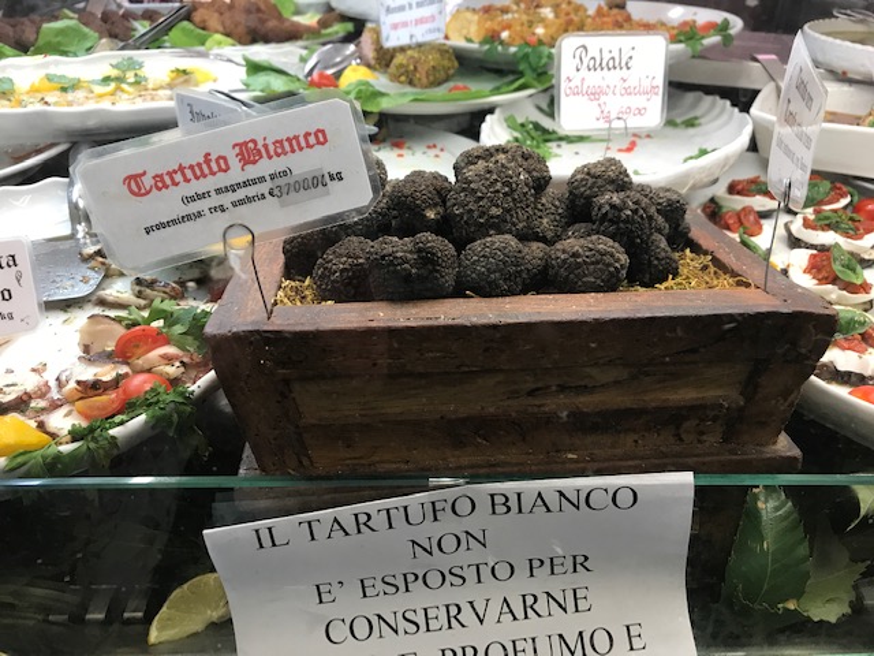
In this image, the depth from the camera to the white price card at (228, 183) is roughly 48.1 centimetres.
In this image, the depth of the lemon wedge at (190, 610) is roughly 57.7 centimetres.
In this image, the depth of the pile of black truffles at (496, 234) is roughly 54.6 centimetres.
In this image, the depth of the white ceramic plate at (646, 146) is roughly 89.2 centimetres.
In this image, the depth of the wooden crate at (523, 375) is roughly 50.8 centimetres.
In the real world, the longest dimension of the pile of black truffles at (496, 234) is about 20.2 centimetres.
